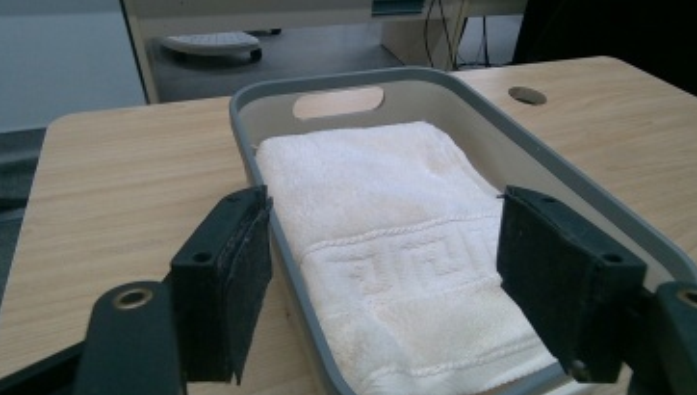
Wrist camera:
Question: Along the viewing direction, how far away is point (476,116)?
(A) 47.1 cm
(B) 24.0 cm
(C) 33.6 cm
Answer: C

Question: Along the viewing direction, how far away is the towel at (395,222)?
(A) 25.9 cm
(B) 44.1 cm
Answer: A

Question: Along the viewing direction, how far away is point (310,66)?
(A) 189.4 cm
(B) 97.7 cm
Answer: A

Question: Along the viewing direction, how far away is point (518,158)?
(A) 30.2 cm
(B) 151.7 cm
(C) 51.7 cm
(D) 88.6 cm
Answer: A

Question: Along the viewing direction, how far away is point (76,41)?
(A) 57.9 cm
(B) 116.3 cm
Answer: B

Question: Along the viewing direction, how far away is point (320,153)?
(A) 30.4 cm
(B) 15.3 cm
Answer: A

